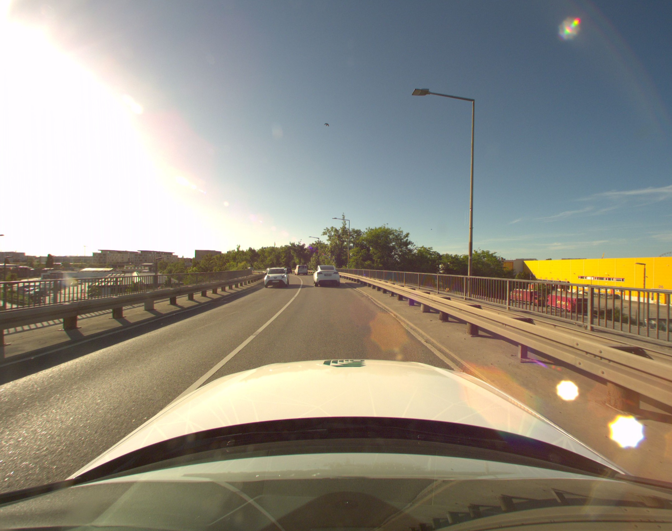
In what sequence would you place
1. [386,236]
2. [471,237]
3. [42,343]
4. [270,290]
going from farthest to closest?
1. [386,236]
2. [270,290]
3. [471,237]
4. [42,343]

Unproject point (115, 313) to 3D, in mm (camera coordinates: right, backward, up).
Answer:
(-7217, -8064, -1554)

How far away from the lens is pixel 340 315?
25.8 ft

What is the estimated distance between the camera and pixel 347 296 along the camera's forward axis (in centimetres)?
1289

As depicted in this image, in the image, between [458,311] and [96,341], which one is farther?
[96,341]

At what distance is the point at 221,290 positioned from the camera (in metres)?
15.8

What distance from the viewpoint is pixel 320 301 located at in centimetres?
1092

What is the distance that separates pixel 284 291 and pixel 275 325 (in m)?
9.39

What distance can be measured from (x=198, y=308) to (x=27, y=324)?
4.88m

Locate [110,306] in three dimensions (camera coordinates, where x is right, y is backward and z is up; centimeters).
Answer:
(-626, -684, -113)

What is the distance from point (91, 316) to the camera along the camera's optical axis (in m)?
7.50

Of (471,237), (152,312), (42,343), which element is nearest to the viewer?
(42,343)

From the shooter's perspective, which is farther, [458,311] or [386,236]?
[386,236]

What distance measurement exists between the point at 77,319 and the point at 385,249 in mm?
34915

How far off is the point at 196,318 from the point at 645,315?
34.8 ft

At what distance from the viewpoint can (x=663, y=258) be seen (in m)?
72.2

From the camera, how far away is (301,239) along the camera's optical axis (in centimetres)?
6669

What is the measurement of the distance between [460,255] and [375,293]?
39501 mm

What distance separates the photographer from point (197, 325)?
266 inches

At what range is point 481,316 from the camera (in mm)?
4376

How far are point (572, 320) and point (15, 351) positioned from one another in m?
11.4

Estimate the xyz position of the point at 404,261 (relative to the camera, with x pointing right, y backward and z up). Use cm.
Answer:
(968, -3837, 32)
